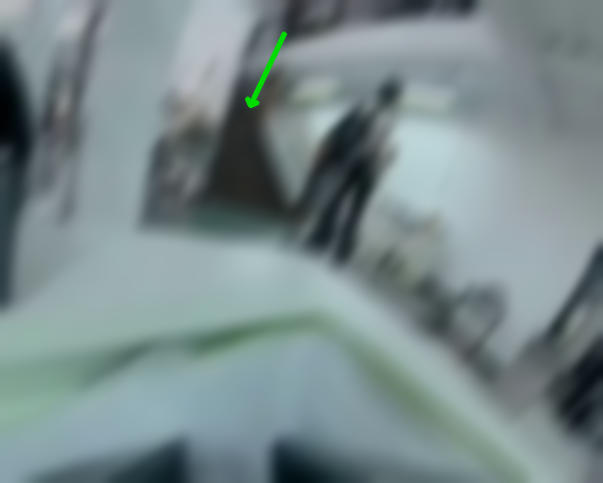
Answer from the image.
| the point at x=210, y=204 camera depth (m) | 2.8 |
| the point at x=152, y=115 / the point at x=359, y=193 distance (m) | 1.9 |
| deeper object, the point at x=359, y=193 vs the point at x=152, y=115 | point at x=359, y=193 |
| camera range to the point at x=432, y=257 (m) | 3.3 |
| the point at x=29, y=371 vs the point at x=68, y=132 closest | point at x=29, y=371 |
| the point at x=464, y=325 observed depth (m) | 3.0 |
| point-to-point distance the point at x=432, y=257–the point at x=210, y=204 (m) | 2.6 |
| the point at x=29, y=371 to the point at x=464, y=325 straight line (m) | 3.7 |
